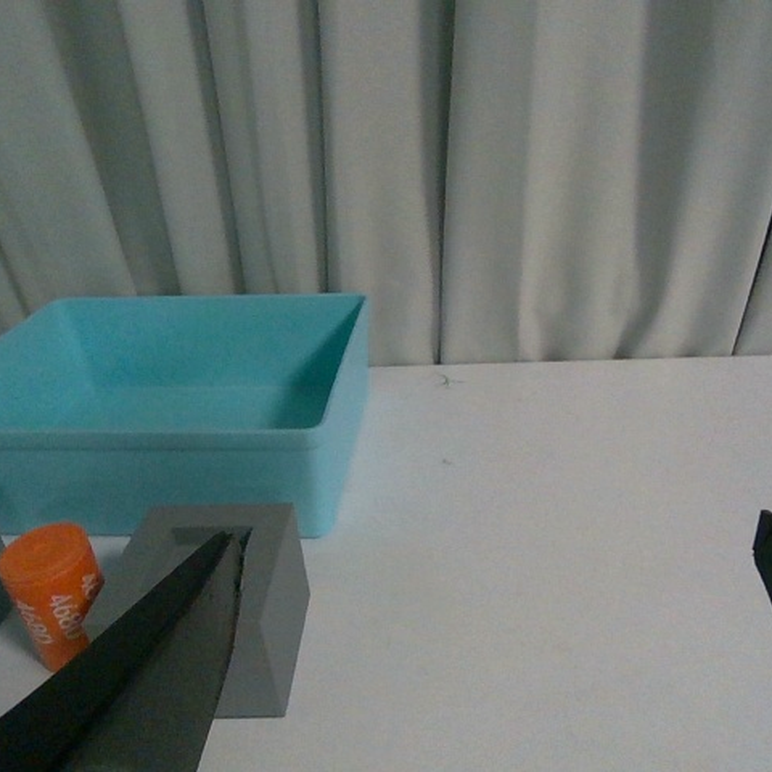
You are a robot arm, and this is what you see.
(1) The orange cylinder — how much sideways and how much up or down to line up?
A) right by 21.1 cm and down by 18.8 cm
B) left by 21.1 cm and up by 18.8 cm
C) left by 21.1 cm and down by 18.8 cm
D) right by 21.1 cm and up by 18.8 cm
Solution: C
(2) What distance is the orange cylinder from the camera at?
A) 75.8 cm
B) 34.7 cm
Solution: B
